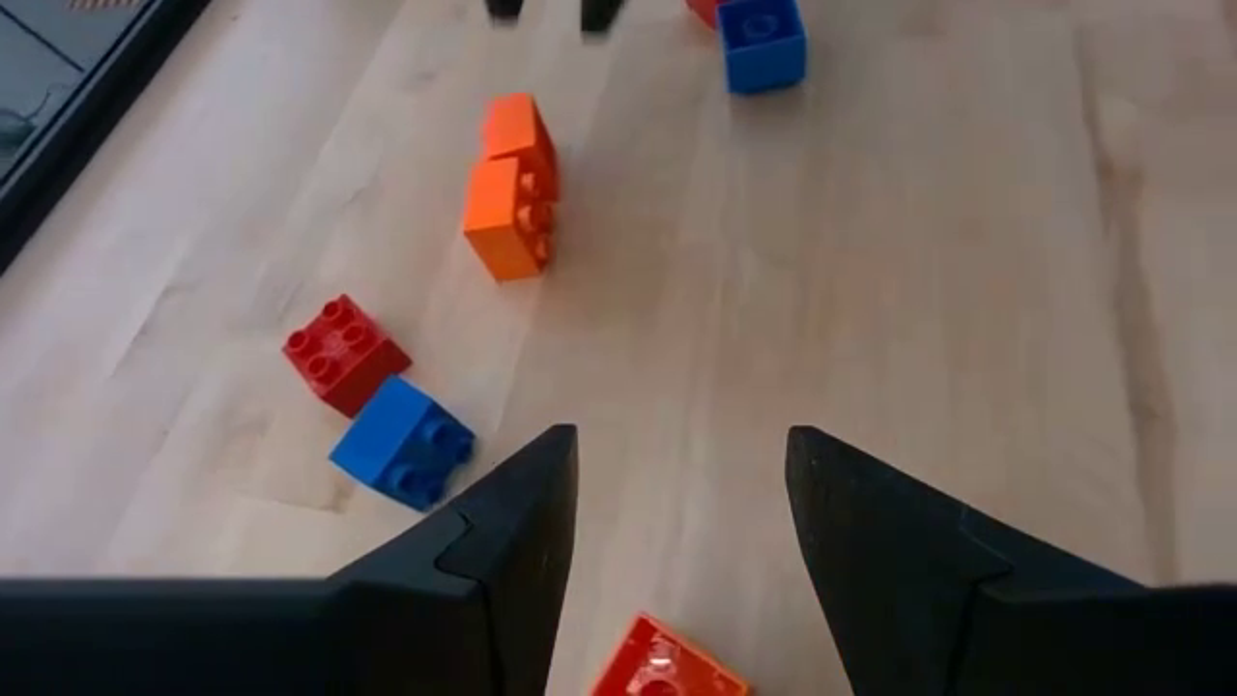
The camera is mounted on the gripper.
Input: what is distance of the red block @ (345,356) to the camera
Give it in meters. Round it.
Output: 0.22 meters from the camera.
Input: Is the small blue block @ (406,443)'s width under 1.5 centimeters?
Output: No.
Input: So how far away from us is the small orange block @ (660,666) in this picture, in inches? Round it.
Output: I'd say 6 inches.
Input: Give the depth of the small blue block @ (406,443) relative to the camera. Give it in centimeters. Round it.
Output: 19 centimeters or so.
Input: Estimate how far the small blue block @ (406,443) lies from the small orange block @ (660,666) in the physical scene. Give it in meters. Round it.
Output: I get 0.09 meters.
